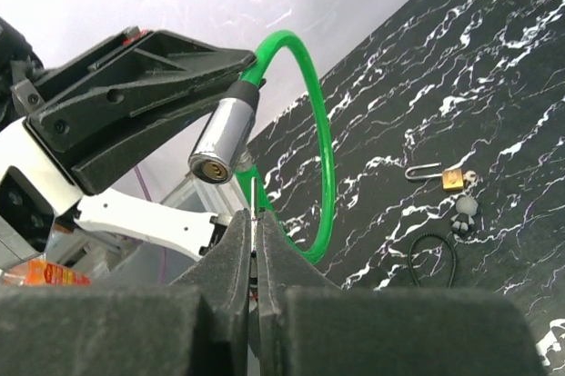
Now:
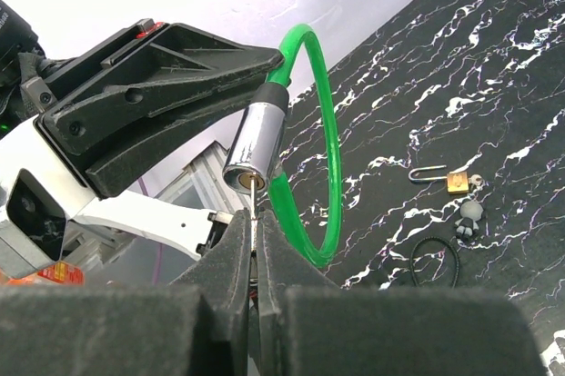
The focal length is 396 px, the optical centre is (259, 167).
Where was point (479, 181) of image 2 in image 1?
[473, 177]
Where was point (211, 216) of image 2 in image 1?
[213, 219]
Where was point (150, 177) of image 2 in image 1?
[152, 182]
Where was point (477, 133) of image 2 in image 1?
[470, 131]
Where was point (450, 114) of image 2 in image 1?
[444, 113]
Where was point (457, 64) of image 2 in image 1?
[449, 65]
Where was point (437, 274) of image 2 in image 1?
[435, 269]
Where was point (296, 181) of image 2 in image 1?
[295, 183]
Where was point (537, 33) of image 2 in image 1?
[525, 31]
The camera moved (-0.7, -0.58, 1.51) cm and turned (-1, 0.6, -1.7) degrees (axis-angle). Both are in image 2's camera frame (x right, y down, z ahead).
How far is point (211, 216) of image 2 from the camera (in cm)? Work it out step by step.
Match in image 1: (213, 219)
Lens distortion: small
Without the rotation = (213, 219) rotated by (1, -0.6, 1.7) degrees = (207, 211)
Disparity in y = 211 - 216 = -5 px, too small to triangulate
Depth by eye ~ 53.1 cm
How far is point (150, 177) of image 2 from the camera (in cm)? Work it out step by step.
Match in image 1: (152, 182)
Lens distortion: small
Without the rotation = (152, 182) rotated by (1, -0.6, 1.7) degrees = (147, 172)
Disparity in y = 172 - 177 = -5 px, too small to triangulate
Depth by eye ~ 85.0 cm
